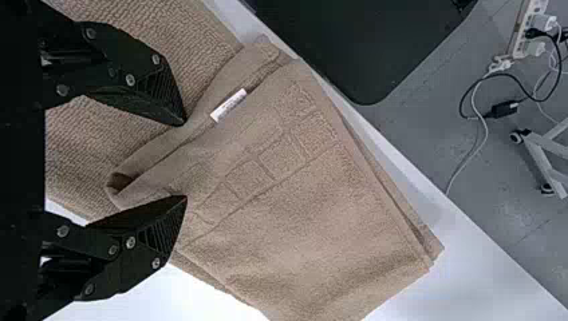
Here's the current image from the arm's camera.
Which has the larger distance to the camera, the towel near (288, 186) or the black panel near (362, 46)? The black panel
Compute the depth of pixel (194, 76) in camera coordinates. 184 mm
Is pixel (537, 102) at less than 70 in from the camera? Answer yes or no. Yes
